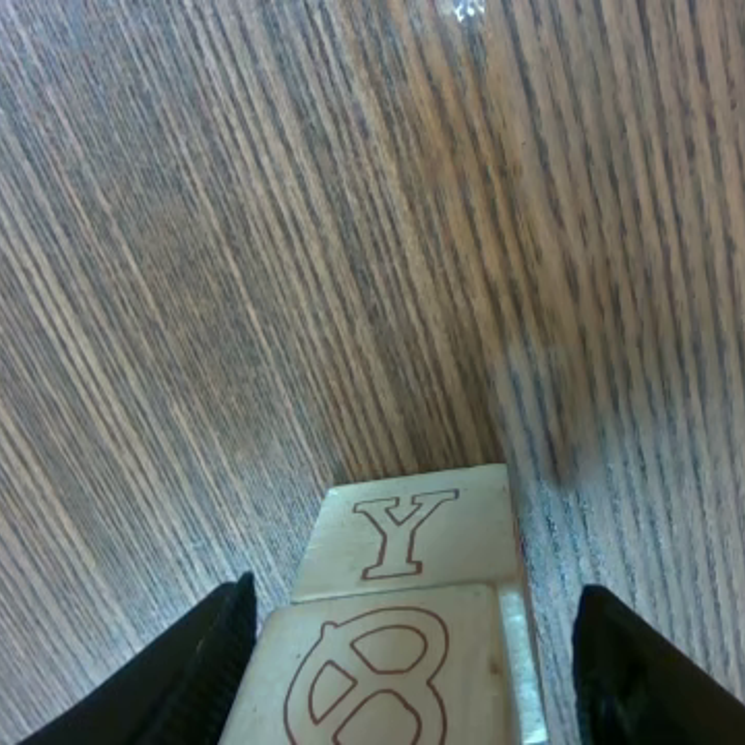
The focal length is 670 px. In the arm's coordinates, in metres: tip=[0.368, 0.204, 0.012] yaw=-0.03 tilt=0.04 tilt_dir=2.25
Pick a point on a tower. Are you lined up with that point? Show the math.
Tower: pixel (404, 623)
Going straight down, the gripper lands at: (416, 524)
Error right in the picture ≈ 0.000 m
Error up in the picture ≈ 0.011 m (measured parallel to the ground, though from here the point appears below the landing spot)
Picture right, in the arm's axes = (cos(yaw), sin(yaw)) = (cos(-0.03), sin(-0.03)) = (1.000, -0.030)
Picture up, in the arm's axes = (-sin(yaw), cos(yaw)) = (0.030, 1.000)
Move = error right × picture right + error up × picture up = 0.000 × (1.000, -0.030) + 0.011 × (0.030, 1.000) = (0.000, 0.011) m
Target = tip + move = (0.368, 0.204) + (0.000, 0.011) = (0.368, 0.215) m
Length of the move = √(0.000² + 0.011²) = 0.011 m
Lined up (within 0.02 m)? 0.011 < 0.02, so yes
